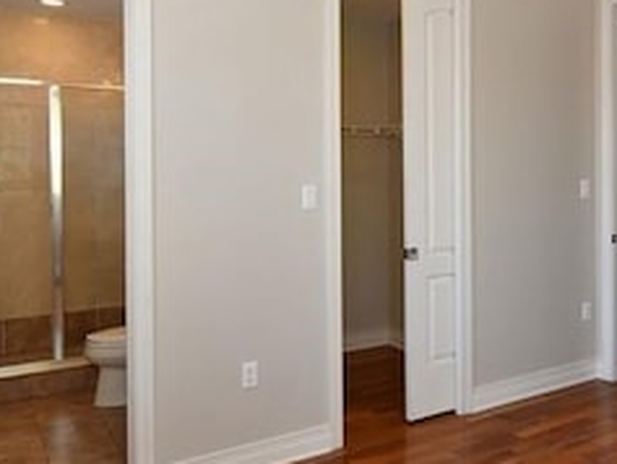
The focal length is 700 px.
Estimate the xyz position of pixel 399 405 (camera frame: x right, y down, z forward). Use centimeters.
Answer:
(52, 94, 385)

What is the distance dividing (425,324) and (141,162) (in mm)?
1640

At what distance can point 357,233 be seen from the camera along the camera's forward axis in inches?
204

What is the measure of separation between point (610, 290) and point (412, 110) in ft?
5.41

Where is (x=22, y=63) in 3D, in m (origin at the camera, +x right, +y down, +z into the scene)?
(-1.85, -1.13, 4.98)

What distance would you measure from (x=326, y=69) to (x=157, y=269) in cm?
113

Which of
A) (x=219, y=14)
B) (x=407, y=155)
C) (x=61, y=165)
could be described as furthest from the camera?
(x=61, y=165)

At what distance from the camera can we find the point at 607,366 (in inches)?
157

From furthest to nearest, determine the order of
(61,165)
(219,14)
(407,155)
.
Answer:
(61,165)
(407,155)
(219,14)

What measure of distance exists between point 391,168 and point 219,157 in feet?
8.35

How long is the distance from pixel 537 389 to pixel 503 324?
447mm

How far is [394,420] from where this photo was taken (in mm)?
3620

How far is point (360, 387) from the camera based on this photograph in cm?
422

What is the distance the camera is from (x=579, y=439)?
3.18m

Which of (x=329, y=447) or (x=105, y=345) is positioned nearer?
(x=329, y=447)

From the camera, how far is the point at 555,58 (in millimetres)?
3790

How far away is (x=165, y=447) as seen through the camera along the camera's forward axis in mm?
2946

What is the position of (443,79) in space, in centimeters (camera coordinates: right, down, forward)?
(72, -79, 353)

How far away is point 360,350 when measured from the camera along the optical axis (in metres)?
5.10

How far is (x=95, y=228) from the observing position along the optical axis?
5.13 metres

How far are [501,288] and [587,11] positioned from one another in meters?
1.72

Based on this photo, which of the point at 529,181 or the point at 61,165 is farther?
the point at 61,165
